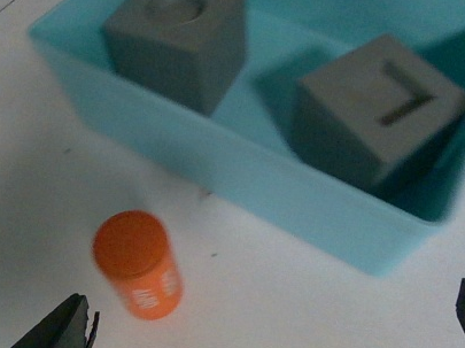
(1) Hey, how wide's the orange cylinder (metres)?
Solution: 0.040 m
